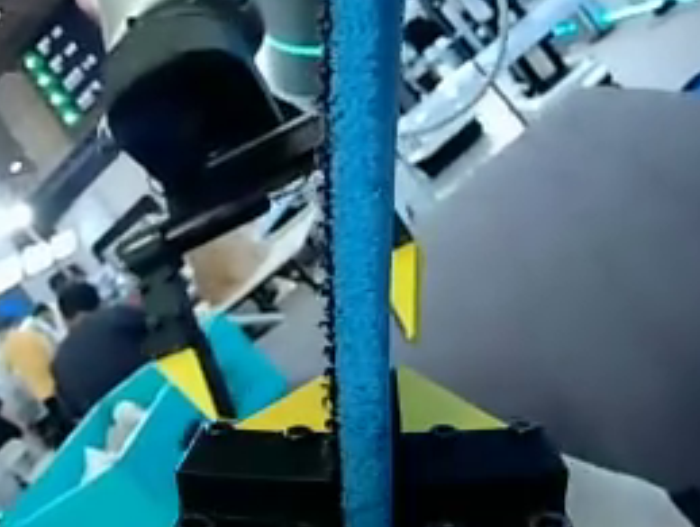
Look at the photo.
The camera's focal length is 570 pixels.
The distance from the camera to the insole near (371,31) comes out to 5 cm.
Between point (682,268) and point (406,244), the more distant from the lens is point (682,268).
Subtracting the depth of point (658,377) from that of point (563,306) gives 15 cm.
